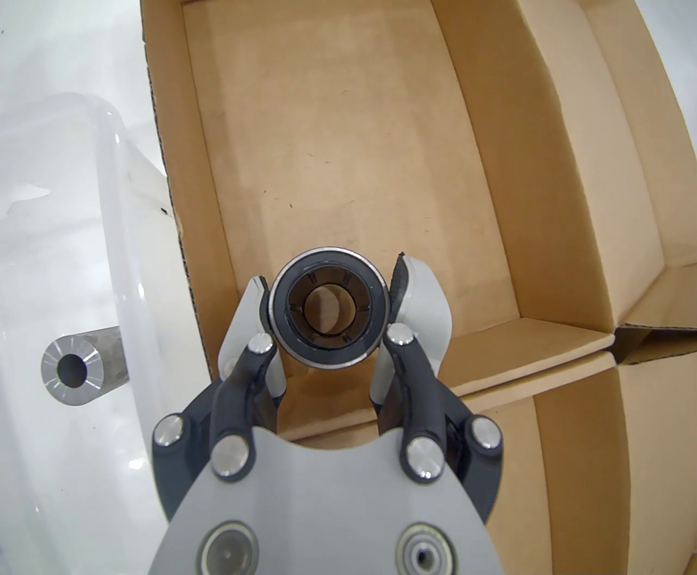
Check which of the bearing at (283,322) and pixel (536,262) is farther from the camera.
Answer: It's pixel (536,262).
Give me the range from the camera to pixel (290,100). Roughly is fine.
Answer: Somewhere near 7 inches.
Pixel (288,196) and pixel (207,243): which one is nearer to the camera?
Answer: I'd say pixel (207,243).
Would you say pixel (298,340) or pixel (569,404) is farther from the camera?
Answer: I'd go with pixel (569,404).
